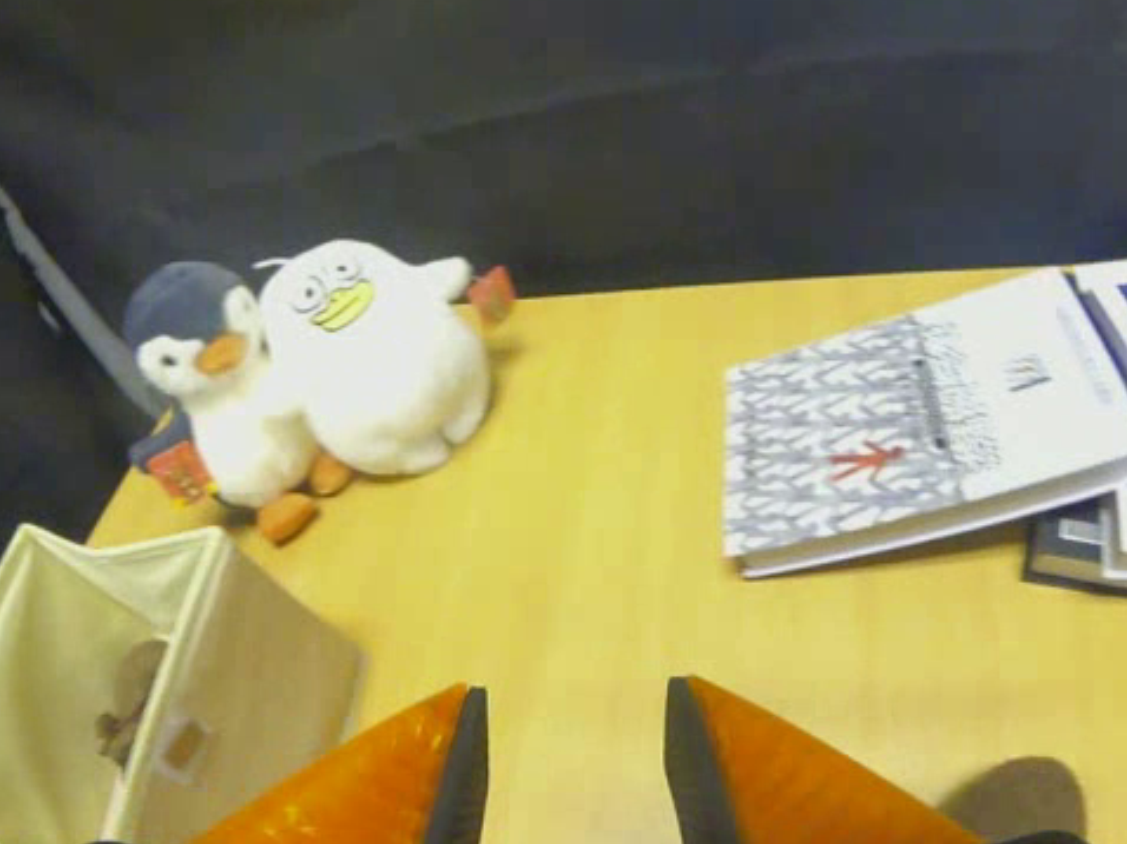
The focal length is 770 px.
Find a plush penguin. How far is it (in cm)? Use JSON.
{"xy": [373, 343], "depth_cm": 53.0}
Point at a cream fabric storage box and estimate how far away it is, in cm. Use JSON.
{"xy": [17, 790], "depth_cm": 32.2}
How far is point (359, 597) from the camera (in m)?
0.524
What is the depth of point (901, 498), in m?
0.390
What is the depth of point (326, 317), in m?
0.528
